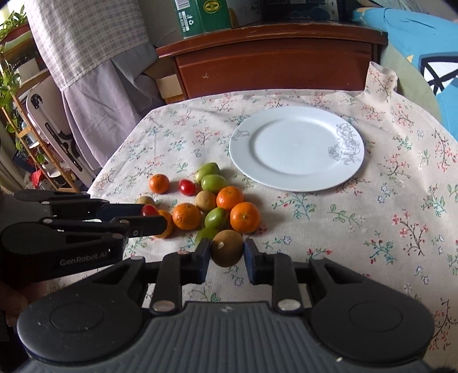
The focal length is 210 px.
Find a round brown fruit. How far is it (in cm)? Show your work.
Location: (226, 250)
Opposite edges: (226, 229), (226, 267)
Apparent size = 267 − 229 = 38 px
Real size ≈ 2.5 cm
Distance = focal length × real size / apparent size = 210 × 2.5 / 38 = 13.8 cm
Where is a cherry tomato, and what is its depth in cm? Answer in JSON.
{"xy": [186, 187], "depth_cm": 28.1}
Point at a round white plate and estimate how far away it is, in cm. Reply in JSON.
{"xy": [288, 148], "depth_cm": 30.3}
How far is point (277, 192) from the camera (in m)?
0.252
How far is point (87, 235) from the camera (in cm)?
10.9
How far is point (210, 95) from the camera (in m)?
0.466
